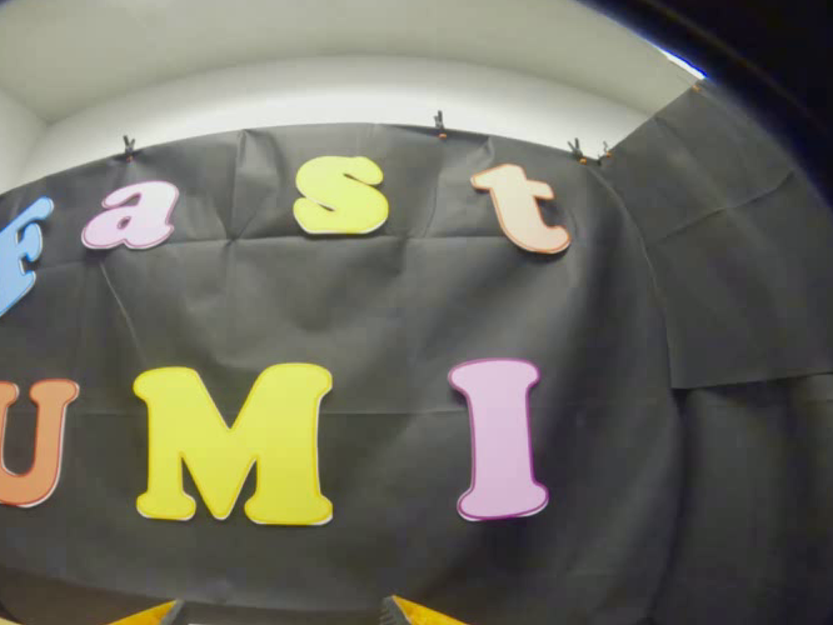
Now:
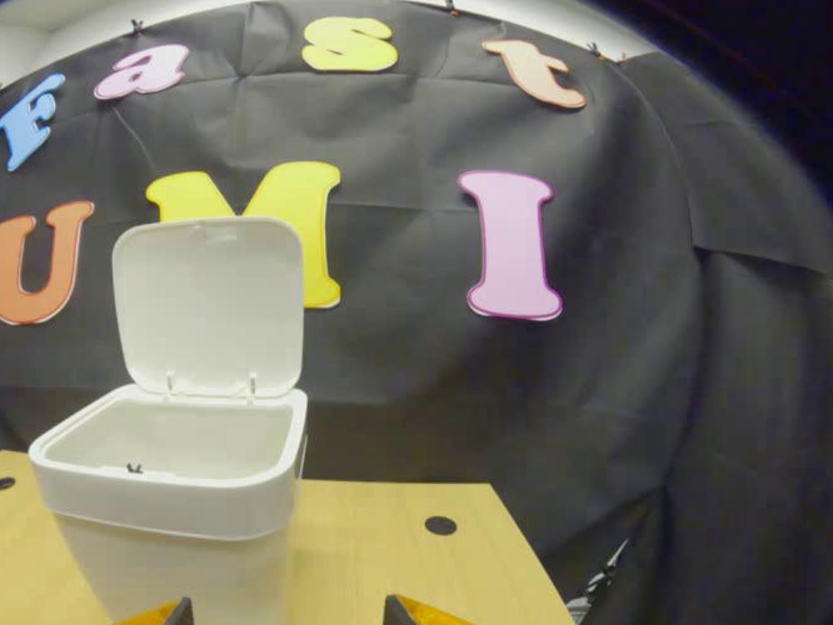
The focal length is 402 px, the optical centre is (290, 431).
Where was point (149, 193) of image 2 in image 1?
[136, 386]
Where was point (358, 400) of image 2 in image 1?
[350, 608]
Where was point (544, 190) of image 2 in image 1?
[531, 373]
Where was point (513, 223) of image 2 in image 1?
[502, 419]
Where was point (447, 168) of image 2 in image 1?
[437, 359]
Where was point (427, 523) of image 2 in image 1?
out of view
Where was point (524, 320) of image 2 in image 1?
[512, 518]
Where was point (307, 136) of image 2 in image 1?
[297, 327]
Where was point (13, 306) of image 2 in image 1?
out of view
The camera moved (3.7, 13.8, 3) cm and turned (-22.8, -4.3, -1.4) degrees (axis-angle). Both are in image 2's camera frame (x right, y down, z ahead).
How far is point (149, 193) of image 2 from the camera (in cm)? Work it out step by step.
Same point in image 1: (136, 386)
Lens distortion: too large to triangulate
Depth ≈ 59.0 cm
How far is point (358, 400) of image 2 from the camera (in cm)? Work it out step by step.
Same point in image 1: (350, 608)
Lens distortion: too large to triangulate
Depth ≈ 66.4 cm
